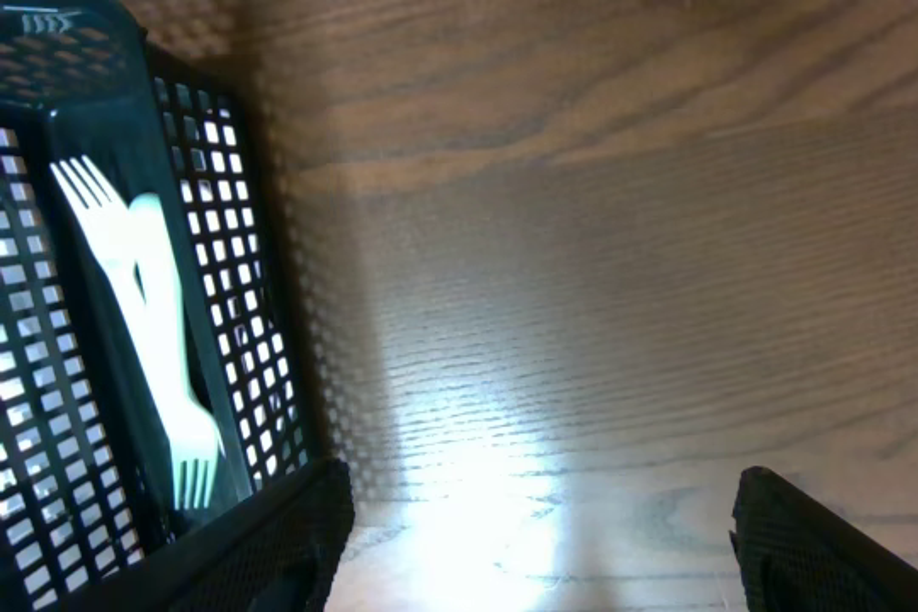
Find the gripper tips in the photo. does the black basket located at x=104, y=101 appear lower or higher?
The black basket located at x=104, y=101 is higher in the photo.

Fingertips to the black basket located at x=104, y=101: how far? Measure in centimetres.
Around 30.1 cm, I'd say.

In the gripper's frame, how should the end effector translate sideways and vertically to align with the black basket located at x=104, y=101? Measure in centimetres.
It's 21.2 cm left and 5.1 cm up.

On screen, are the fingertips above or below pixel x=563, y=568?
In the 2D image, the fingertips are above pixel x=563, y=568.

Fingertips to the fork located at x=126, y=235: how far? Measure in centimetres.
Around 28.1 cm, I'd say.

